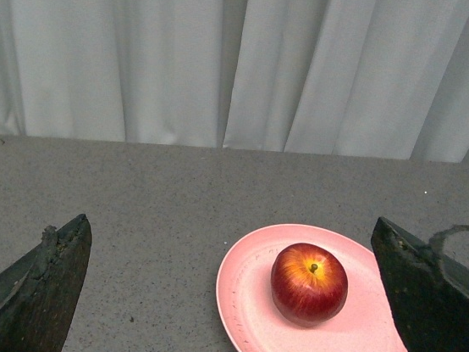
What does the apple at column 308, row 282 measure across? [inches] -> 3.1
